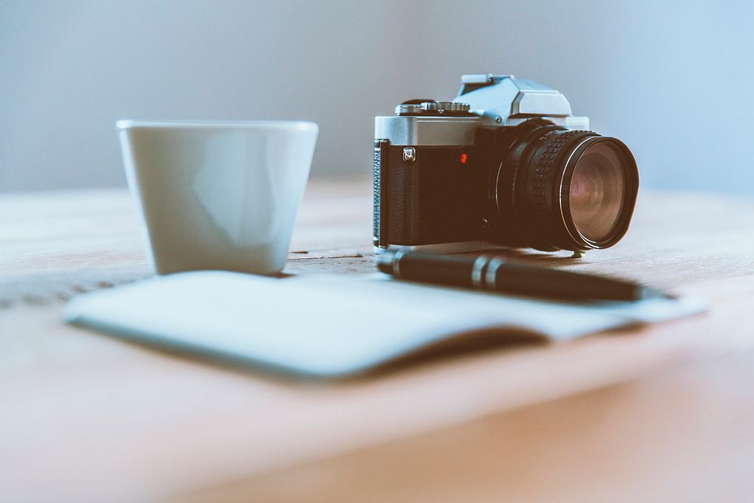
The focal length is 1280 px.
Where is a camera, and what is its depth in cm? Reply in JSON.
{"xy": [498, 171], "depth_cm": 68.5}
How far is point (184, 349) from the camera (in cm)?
44.7
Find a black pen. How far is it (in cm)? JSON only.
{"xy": [509, 277], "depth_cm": 52.0}
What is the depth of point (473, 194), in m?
0.700
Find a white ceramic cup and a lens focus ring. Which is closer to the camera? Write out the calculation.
White ceramic cup: at (217, 190), depth ≈ 56.9 cm
Lens focus ring: at (547, 172), depth ≈ 65.1 cm
Compare the depths: 56.9 < 65.1
Answer: white ceramic cup
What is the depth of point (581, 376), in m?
0.437
